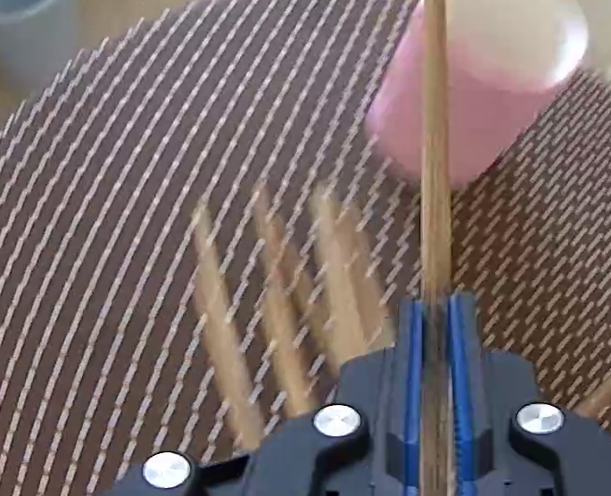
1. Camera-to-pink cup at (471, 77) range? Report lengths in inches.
around 8.8 inches
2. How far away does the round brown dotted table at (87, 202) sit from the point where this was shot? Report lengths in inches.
around 10.9 inches
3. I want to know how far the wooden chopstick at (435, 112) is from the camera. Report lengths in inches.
around 5.2 inches
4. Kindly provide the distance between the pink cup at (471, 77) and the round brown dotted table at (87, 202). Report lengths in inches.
around 8.0 inches
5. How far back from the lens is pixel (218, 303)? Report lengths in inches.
around 10.6 inches
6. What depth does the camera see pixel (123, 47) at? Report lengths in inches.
around 12.2 inches
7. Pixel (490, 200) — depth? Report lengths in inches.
around 12.3 inches
